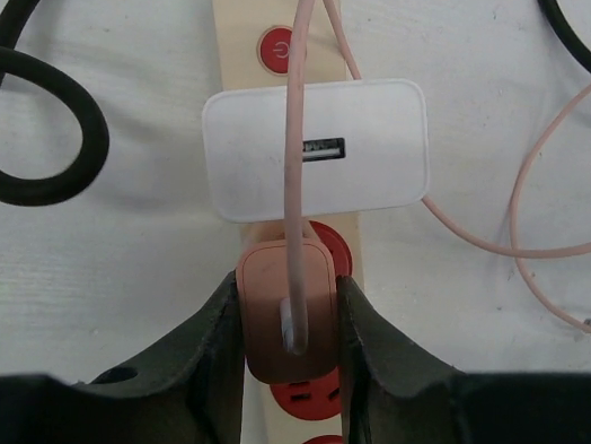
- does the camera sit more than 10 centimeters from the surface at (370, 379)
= no
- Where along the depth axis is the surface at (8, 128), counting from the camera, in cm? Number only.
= 16.7
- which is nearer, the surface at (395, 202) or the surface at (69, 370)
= surface at (395, 202)
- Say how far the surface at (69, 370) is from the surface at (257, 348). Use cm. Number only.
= 10.4
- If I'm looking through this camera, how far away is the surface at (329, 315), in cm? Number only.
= 12.4
